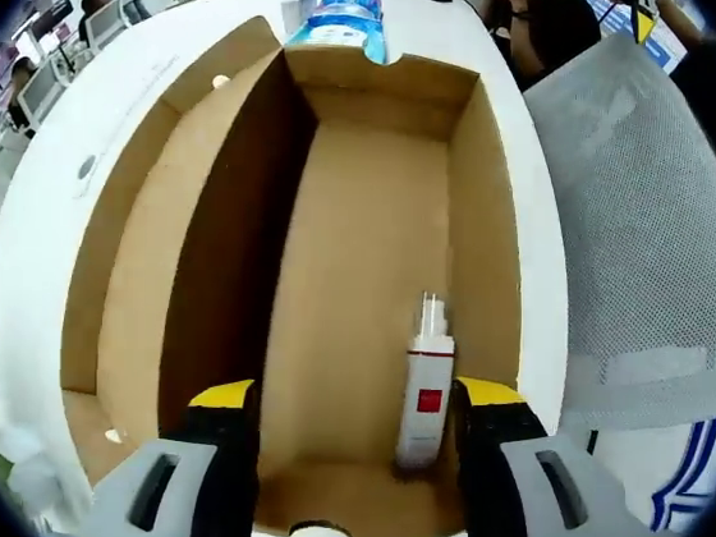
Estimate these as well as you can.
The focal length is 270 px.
dist the red label @ [428, 402] to the open brown cardboard shoe box @ [362, 216]? A rough figure will do.
Answer: 140 mm
Please report the distance between the lens and the point at [477, 315]. A rough figure will do.
Answer: 143 mm
Less than 240 mm between the lens and the point at [279, 400]? Answer yes or no.
Answer: Yes
